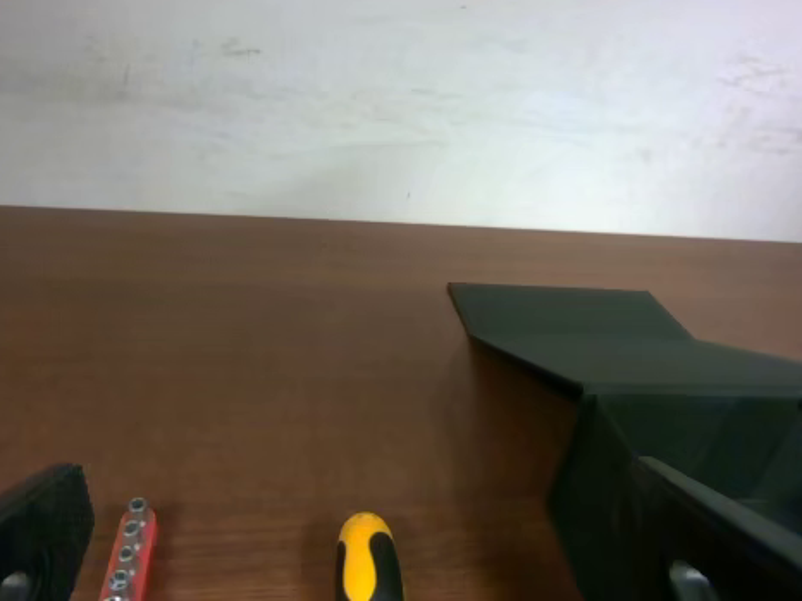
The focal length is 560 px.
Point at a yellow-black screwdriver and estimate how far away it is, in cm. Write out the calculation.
Pixel: (369, 572)
Opposite edges: (338, 557), (396, 557)
Span in pixels = 396 - 338 = 58 px
Real span ≈ 2.6 cm
Depth = focal length · real span / span in pixels = 560 · 2.6 / 58 = 25.1 cm
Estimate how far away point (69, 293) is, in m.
0.45
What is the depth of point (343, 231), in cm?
61.1
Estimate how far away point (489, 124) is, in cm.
60.0
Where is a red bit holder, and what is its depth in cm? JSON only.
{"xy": [136, 538], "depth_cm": 25.4}
